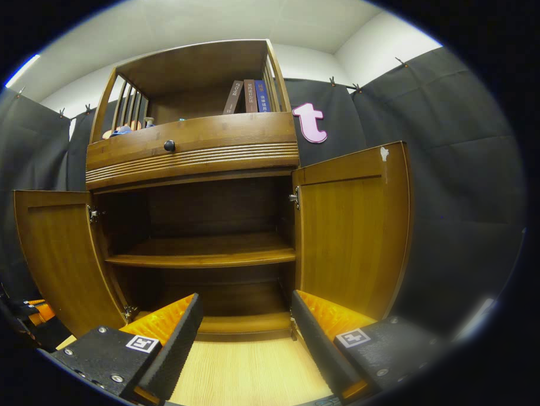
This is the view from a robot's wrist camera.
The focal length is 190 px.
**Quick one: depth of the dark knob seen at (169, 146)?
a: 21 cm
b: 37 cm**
b: 37 cm

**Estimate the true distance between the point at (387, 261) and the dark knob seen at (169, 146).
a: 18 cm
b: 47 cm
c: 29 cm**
b: 47 cm

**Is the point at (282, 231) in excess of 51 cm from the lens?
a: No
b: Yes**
b: Yes

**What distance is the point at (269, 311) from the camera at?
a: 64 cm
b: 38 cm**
a: 64 cm

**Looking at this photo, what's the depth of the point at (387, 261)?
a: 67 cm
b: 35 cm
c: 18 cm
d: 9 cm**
c: 18 cm

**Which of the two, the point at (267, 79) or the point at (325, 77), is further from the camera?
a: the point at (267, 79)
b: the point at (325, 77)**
b: the point at (325, 77)

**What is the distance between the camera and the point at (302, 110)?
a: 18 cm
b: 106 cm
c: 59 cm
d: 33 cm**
b: 106 cm

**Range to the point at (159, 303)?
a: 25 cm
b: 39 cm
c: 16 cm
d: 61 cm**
d: 61 cm

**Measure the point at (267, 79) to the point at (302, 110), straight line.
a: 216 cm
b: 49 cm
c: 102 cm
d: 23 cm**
b: 49 cm

